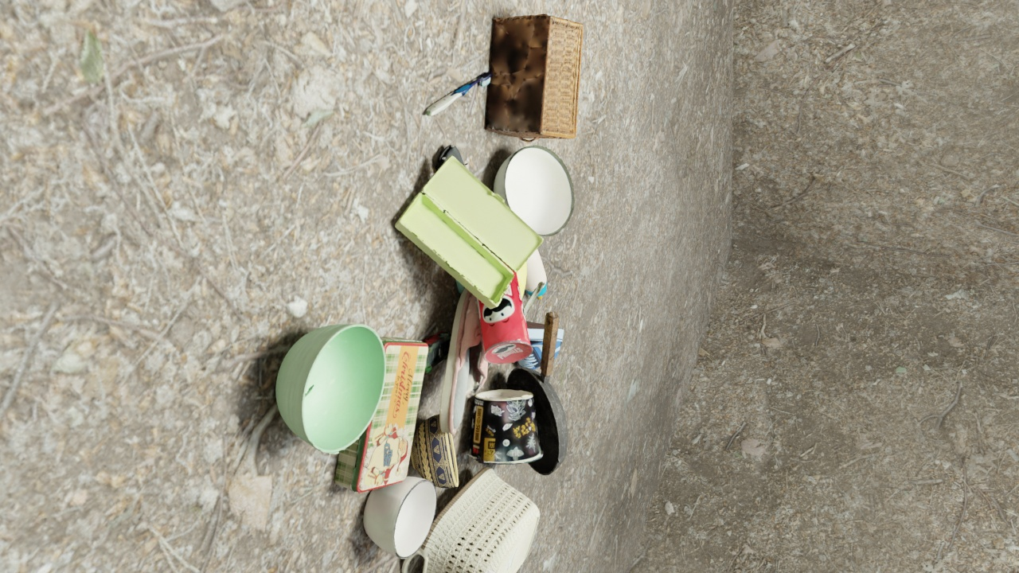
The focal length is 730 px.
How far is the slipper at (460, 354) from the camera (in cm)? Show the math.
Edge pixels: (473, 296), (453, 435)
Actual size across the view ≈ 21.6 cm
Apparent size = √((473 - 453)² + (435 - 296)²) = 140 px
Depth = focal length × actual size / apparent size = 730 × 21.6 / 140 = 112.6 cm
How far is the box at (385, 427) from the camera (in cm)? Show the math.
Edge pixels: (395, 339), (367, 491)
Actual size across the view ≈ 21.2 cm
Apparent size = √((395 - 367)² + (491 - 339)²) = 155 px
Depth = focal length × actual size / apparent size = 730 × 21.2 / 155 = 99.8 cm
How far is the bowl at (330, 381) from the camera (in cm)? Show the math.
Edge pixels: (332, 325), (332, 454)
Actual size across the view ≈ 14.9 cm
Apparent size = 454 - 325 = 129 px
Depth = focal length × actual size / apparent size = 730 × 14.9 / 129 = 84.3 cm
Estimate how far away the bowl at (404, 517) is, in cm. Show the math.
Edge pixels: (406, 477), (406, 558)
Actual size across the view ≈ 11.7 cm
Apparent size = 558 - 477 = 81 px
Depth = focal length × actual size / apparent size = 730 × 11.7 / 81 = 105.4 cm
